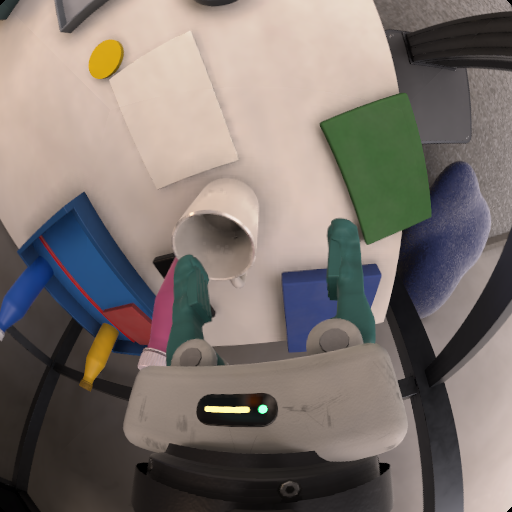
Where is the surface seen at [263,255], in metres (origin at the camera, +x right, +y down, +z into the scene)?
(0.010, -0.001, 0.301)

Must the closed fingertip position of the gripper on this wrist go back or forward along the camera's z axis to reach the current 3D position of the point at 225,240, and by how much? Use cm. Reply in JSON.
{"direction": "forward", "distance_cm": 13.4}

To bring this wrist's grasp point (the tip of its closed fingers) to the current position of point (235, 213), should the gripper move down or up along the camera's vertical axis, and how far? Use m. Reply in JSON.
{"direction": "up", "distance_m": 0.032}

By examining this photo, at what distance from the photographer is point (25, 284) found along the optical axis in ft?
0.893

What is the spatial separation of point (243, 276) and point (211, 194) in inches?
4.06

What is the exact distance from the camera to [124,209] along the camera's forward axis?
0.863 feet

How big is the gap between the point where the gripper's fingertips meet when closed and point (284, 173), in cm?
13.9

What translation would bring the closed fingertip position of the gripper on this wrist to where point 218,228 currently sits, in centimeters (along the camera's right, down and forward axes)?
(-5.2, -3.2, 14.7)

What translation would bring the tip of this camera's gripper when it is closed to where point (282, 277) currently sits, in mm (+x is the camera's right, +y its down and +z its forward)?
(34, 34, 185)

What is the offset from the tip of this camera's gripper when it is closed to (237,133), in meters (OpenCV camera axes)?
(-0.023, -0.125, 0.077)

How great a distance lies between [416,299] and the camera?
0.796 metres

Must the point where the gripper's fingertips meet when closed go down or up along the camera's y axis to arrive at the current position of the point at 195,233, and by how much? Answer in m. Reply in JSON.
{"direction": "up", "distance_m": 0.022}

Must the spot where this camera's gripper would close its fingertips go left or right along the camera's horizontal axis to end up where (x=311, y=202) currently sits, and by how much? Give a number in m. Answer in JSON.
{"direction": "right", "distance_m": 0.062}

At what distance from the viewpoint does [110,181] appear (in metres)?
0.235

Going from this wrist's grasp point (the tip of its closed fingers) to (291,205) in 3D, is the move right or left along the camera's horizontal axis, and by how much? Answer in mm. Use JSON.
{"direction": "right", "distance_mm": 38}

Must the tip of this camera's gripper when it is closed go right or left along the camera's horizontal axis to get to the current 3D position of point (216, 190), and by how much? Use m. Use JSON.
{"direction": "left", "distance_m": 0.042}

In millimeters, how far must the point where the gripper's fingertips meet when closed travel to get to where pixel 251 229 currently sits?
59

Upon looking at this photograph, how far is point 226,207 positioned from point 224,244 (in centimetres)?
8.5

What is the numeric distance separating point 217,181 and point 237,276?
0.344 feet

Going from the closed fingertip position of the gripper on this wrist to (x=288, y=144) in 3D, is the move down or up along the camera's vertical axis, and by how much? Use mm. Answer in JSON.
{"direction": "up", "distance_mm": 115}
